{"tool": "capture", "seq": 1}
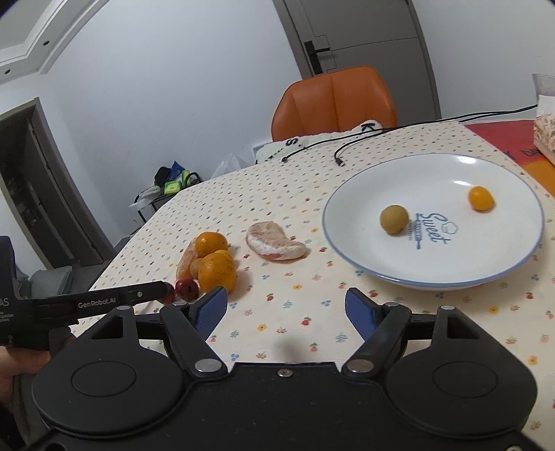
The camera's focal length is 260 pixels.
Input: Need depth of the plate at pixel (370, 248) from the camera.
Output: 22.0 cm
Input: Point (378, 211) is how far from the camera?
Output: 26.0 cm
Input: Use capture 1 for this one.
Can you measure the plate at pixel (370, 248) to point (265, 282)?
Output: 10.1 cm
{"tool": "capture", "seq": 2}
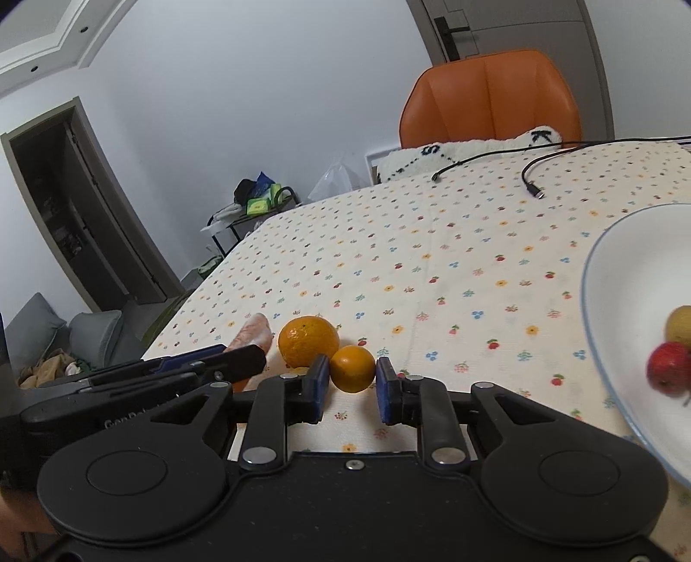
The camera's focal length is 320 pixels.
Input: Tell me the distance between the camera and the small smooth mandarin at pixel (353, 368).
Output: 13.2 cm
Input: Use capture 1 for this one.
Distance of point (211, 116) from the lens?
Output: 169.2 cm
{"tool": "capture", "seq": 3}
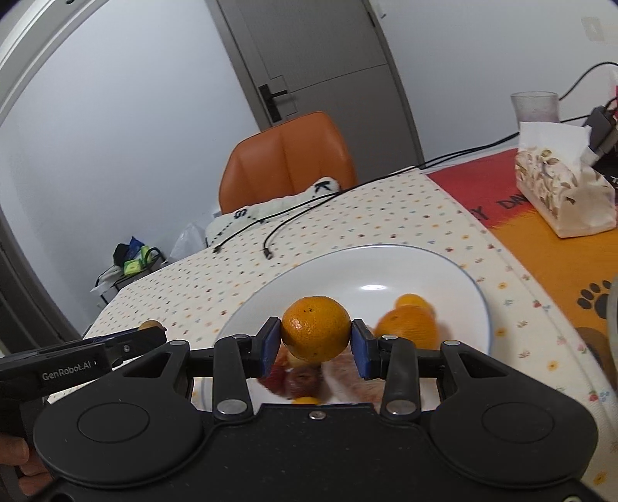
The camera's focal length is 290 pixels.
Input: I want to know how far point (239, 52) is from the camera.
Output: 129.1 cm
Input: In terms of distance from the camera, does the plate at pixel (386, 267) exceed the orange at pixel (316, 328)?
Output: yes
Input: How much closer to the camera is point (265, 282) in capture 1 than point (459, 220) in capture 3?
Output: 6.2 cm
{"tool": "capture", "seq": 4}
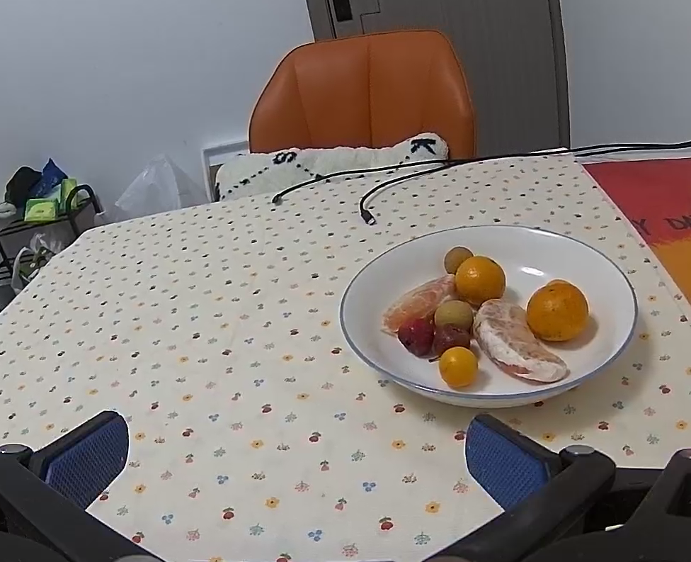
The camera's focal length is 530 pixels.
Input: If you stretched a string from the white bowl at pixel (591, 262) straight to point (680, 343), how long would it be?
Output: 9.3 cm
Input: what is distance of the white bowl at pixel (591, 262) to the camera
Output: 37.1 cm
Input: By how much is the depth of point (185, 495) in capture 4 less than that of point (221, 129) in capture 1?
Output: 145.7 cm
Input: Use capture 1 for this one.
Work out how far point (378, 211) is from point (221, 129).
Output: 173.6 cm
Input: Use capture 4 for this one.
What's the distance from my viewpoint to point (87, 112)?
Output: 180.1 cm
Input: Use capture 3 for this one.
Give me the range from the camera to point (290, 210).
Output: 54.8 cm
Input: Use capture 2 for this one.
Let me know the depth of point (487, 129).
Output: 69.9 cm
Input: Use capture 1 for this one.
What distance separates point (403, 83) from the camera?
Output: 137.1 cm
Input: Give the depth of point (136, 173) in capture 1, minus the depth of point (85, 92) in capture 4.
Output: 26.7 cm
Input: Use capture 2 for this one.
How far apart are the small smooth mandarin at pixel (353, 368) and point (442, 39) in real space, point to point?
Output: 159.9 cm
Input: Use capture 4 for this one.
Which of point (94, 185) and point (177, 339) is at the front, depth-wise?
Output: point (177, 339)
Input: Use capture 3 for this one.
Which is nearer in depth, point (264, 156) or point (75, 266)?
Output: point (264, 156)
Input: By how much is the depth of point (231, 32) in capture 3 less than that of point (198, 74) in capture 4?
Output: 52.6 cm
